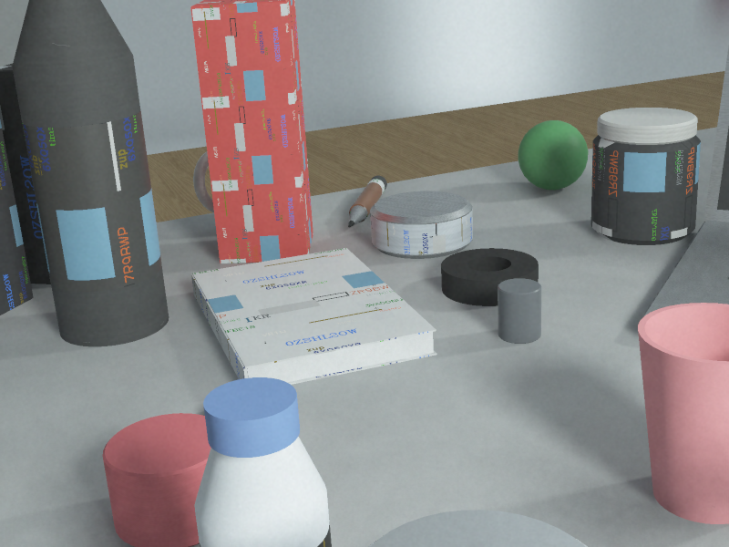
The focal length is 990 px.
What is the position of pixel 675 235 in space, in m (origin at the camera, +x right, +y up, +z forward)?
(0.249, 0.030, 0.791)

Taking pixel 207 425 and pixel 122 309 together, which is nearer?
pixel 207 425

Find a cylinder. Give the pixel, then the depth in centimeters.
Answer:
(519, 310), 62.5 centimeters

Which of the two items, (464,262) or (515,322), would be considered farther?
(464,262)

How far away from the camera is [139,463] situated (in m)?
0.442

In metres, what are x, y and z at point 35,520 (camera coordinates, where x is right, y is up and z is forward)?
(-0.158, -0.119, 0.477)

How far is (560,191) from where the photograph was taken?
956 millimetres

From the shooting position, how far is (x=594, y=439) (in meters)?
0.517

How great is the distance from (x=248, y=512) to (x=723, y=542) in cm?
23.0

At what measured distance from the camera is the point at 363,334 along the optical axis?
620mm

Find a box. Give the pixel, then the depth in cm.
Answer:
(254, 128), 77.3 cm

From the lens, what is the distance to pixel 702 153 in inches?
41.86

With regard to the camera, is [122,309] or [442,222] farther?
[442,222]

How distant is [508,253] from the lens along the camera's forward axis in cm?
74.0

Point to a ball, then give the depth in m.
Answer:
(552,155), 0.924 m

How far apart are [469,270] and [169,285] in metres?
0.236

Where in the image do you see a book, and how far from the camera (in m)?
(309, 317), 0.650 m

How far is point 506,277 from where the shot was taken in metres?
0.694

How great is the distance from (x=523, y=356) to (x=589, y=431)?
9.8cm

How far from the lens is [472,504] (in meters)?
0.468

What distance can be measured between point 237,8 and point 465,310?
0.930 feet
